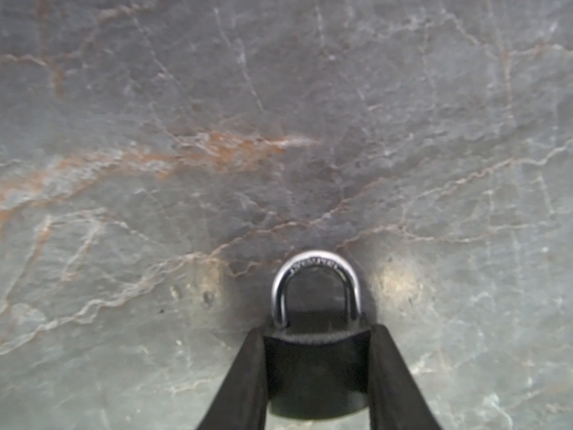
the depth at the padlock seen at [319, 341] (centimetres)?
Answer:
8.1
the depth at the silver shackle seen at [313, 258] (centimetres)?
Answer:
9.2
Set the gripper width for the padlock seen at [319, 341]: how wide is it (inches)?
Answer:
1.2
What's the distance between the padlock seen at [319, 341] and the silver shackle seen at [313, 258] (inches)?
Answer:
0.9
